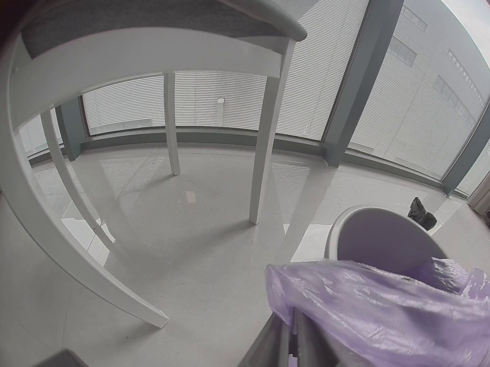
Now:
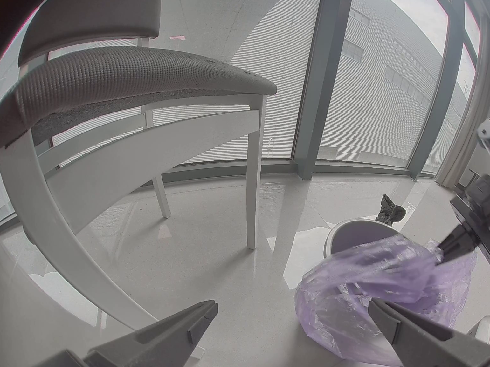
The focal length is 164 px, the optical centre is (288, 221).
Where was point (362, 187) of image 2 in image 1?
[392, 189]
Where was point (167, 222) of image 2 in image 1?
[174, 180]
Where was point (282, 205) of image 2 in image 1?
[300, 186]
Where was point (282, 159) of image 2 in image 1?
[312, 140]
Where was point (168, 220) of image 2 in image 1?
[175, 177]
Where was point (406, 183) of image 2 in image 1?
[438, 197]
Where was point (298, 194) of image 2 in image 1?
[321, 179]
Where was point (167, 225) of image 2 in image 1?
[173, 182]
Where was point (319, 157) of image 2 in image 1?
[350, 146]
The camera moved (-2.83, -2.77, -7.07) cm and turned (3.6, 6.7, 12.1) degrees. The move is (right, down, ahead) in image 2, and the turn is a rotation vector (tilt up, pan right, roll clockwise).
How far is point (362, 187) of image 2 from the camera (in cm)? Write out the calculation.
In image 1: (392, 189)
Lens distortion: too large to triangulate
Depth by eye: about 102.0 cm
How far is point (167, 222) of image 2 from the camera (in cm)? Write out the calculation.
In image 1: (174, 180)
Lens distortion: too large to triangulate
Depth by eye: about 52.4 cm
